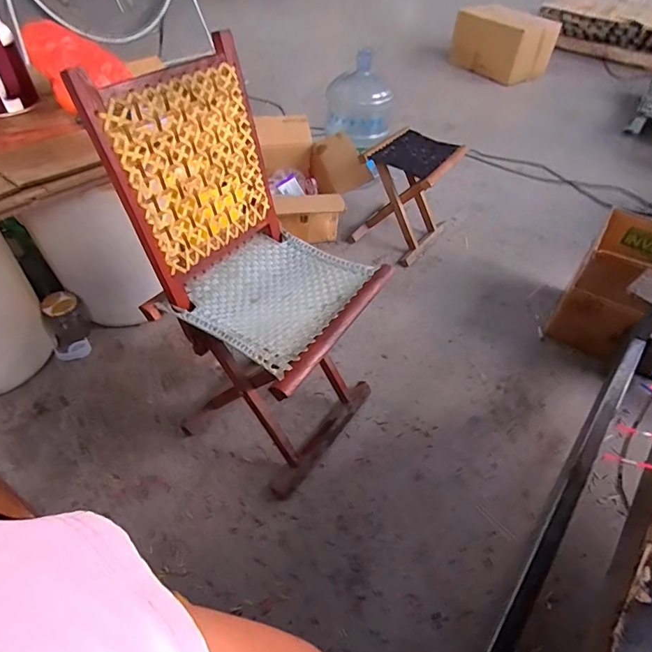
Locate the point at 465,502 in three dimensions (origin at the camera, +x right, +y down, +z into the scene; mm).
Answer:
(312, 395, 939)

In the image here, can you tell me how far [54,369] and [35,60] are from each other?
75.6 cm

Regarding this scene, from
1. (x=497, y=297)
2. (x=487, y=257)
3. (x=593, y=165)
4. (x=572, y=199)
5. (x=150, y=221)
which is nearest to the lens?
(x=150, y=221)

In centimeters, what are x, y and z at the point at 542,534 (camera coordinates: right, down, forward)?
(39.4, 37.9, 75.8)

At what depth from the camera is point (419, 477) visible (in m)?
0.986

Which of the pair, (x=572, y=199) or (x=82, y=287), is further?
(x=572, y=199)

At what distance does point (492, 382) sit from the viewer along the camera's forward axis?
3.894ft

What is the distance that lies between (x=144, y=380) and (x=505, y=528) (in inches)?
38.22

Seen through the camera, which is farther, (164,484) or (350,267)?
(164,484)

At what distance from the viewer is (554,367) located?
3.994ft

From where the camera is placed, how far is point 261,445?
1.058 m

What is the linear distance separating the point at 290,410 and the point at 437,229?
95.7cm

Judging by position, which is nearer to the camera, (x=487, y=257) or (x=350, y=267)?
(x=350, y=267)

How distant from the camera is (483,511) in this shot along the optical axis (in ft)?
3.026

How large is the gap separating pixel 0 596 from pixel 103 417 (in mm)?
1087

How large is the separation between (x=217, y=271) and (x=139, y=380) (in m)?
0.516

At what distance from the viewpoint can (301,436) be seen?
105.9 cm

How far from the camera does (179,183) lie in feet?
2.405

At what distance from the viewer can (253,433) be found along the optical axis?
1.070m

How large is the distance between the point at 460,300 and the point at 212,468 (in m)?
0.921

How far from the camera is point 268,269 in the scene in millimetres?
883

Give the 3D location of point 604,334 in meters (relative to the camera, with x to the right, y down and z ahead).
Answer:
(0.772, 0.024, 1.187)

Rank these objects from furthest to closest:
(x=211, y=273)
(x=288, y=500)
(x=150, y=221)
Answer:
(x=288, y=500)
(x=211, y=273)
(x=150, y=221)
